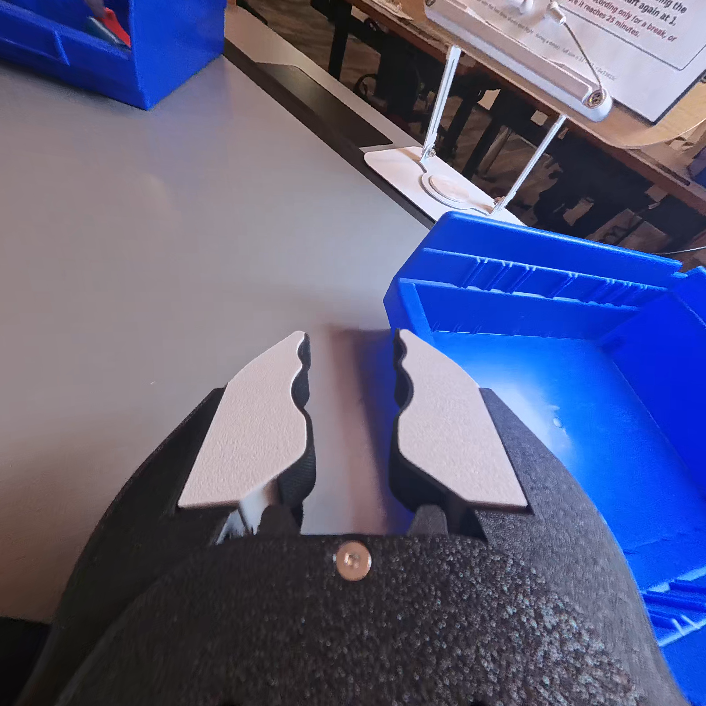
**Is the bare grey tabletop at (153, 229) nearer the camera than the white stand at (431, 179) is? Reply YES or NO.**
YES

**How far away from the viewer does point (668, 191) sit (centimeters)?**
About 104.2 cm.

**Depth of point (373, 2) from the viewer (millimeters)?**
It's about 1446 mm away.

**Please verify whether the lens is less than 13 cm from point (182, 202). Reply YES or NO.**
NO

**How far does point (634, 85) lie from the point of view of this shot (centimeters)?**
I'd say 24.8 cm.

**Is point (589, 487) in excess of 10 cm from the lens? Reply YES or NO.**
YES

